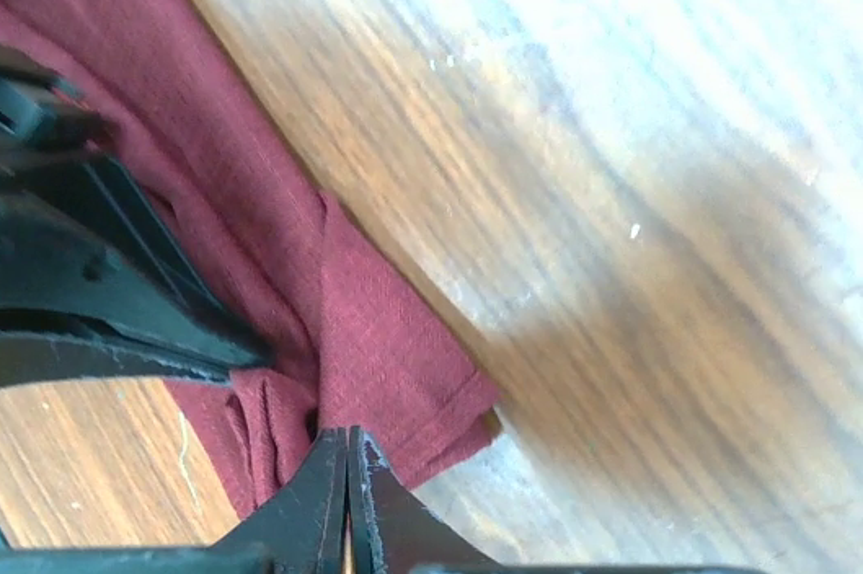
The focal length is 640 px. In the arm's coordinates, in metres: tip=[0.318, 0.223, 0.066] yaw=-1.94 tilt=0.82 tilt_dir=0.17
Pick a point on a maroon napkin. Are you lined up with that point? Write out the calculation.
Maroon napkin: at (367, 359)
Spot straight below the gripper: (426, 398)
Offset right in the image ≈ -0.018 m
Offset up in the image ≈ 0.010 m
Image right, in the arm's axes = (cos(yaw), sin(yaw)) = (cos(-1.94), sin(-1.94)) = (-0.361, -0.933)
Image up, in the arm's axes = (-sin(yaw), cos(yaw)) = (0.933, -0.361)
Move = offset right × image right + offset up × image up = -0.018 × (-0.361, -0.933) + 0.010 × (0.933, -0.361) = (0.016, 0.013) m
Goal = tip + move = (0.318, 0.223) + (0.016, 0.013) = (0.334, 0.236) m
Length of the move = √(0.016² + 0.013²) = 0.021 m
Lined up (within 0.02 m)? 0.021 ≥ 0.02, so no
